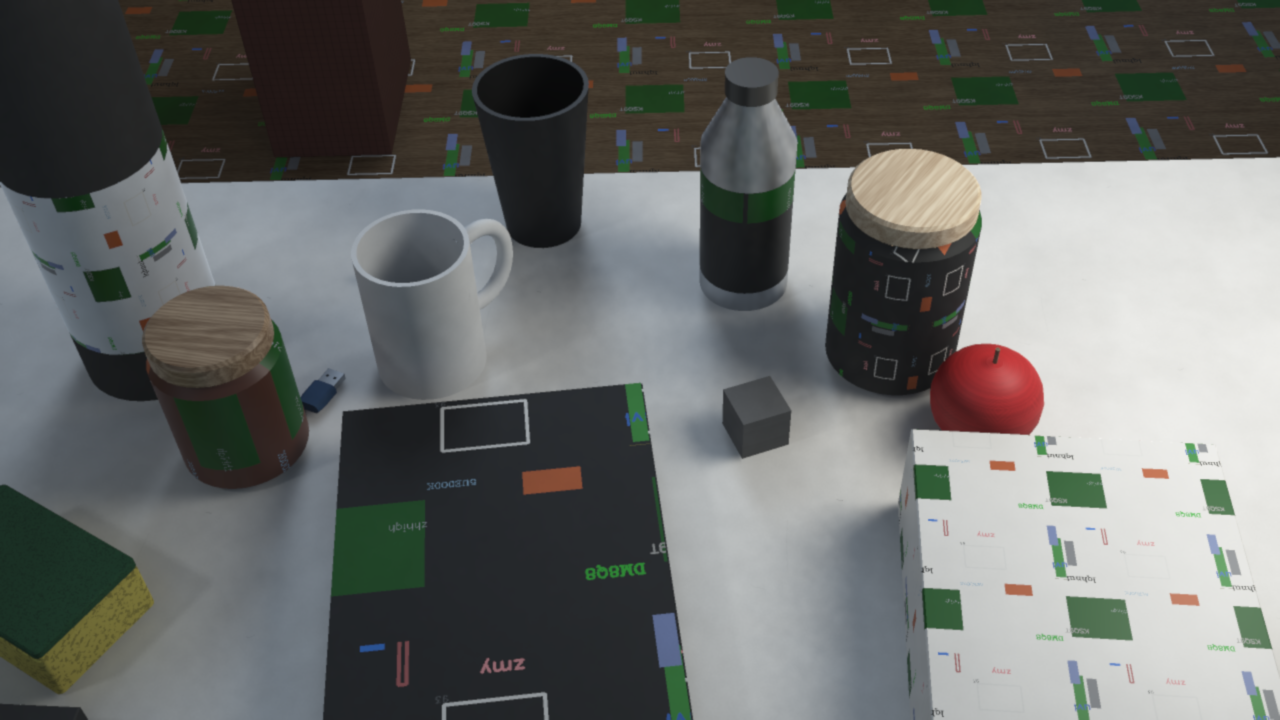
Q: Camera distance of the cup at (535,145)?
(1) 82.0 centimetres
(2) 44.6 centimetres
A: (1)
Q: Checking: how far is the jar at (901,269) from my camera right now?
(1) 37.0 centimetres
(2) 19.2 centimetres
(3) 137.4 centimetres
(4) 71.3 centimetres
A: (4)
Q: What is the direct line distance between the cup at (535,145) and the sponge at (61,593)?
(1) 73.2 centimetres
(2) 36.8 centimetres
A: (2)
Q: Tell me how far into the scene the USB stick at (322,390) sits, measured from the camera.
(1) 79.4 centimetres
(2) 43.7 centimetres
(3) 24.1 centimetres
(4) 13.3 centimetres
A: (1)
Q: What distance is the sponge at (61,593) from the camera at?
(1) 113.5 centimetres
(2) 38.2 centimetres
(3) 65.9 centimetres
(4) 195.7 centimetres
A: (3)
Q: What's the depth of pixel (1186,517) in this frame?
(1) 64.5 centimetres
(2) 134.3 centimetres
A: (1)
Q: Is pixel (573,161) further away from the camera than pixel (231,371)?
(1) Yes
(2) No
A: (1)
